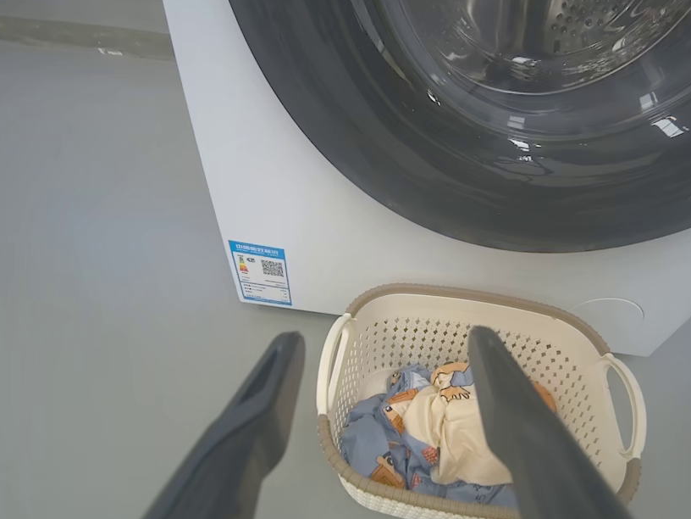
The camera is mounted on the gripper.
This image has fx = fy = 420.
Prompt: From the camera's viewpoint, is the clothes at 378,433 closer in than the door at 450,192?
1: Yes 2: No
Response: 2

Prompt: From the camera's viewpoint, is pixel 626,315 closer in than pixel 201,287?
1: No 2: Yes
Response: 2

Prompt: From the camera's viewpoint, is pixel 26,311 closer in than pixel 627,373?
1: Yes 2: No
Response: 2

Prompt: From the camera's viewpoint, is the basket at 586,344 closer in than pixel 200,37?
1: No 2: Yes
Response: 1

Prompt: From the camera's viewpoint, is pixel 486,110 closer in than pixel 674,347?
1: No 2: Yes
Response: 2

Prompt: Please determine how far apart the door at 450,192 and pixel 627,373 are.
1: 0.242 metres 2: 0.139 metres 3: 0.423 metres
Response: 1

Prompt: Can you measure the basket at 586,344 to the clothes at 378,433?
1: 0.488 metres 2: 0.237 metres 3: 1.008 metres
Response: 2

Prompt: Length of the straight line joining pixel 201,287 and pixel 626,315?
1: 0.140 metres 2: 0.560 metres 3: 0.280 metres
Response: 2

